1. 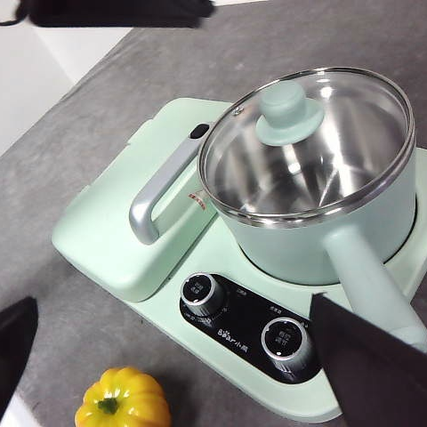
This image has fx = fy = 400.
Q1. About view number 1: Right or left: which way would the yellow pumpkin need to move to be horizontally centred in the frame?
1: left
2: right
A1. 2

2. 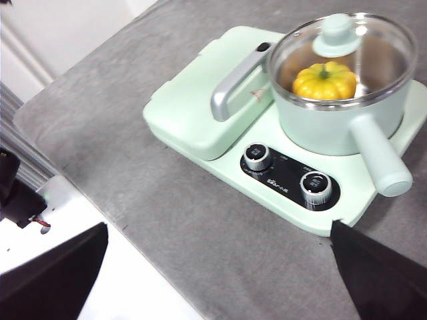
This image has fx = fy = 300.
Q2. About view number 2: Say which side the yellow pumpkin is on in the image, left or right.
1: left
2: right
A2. 2

